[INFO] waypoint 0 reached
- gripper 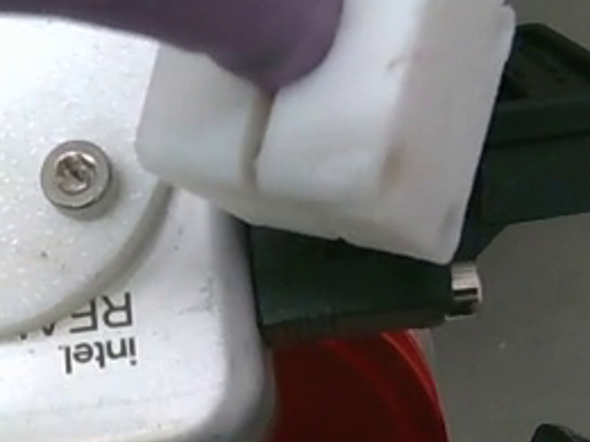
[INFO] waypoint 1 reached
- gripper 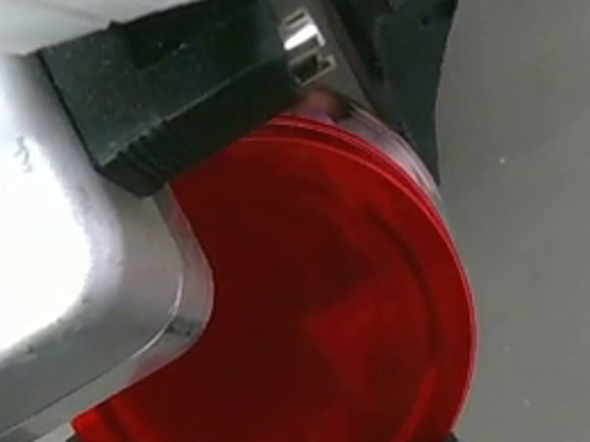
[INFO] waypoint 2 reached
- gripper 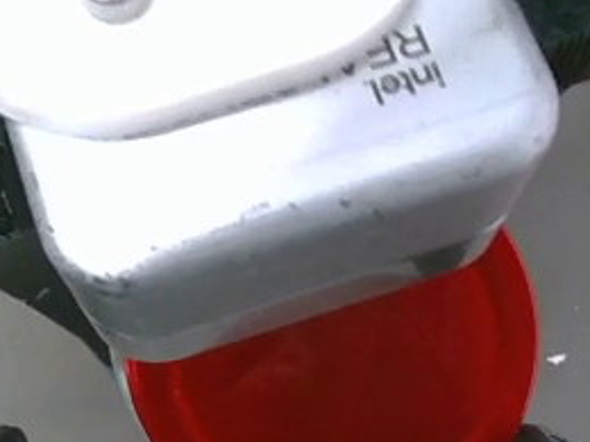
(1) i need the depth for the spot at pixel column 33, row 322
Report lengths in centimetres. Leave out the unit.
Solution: 24.8
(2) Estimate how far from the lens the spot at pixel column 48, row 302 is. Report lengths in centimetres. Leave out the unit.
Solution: 17.5
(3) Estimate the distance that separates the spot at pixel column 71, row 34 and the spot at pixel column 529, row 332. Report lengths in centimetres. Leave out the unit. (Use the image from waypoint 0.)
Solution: 22.6
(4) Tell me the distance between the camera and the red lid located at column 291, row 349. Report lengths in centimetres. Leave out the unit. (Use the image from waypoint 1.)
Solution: 13.0
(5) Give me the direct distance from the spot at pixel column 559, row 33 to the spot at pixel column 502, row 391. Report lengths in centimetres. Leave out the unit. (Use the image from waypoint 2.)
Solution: 8.0
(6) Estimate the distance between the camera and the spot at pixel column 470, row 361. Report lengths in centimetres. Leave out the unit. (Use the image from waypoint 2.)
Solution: 13.7
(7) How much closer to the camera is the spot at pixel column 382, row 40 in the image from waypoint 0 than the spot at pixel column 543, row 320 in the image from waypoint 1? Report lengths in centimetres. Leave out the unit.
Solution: 22.1
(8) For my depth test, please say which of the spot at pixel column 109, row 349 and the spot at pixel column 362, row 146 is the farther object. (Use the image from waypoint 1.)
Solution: spot at pixel column 362, row 146
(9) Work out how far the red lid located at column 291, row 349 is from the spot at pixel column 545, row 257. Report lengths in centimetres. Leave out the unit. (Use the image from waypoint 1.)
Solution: 15.6
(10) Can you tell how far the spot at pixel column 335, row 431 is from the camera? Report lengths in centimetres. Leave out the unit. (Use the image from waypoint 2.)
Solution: 13.4
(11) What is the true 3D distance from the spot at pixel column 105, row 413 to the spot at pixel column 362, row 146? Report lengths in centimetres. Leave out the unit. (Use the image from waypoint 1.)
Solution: 5.4
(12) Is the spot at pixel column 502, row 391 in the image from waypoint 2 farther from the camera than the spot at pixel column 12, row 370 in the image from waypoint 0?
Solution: yep
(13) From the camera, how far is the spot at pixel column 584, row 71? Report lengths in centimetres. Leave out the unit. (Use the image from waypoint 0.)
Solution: 12.9
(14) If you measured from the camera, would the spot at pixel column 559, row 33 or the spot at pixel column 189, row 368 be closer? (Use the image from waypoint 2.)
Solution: spot at pixel column 559, row 33
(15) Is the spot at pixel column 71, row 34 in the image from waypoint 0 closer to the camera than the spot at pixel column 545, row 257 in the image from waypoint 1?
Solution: yep
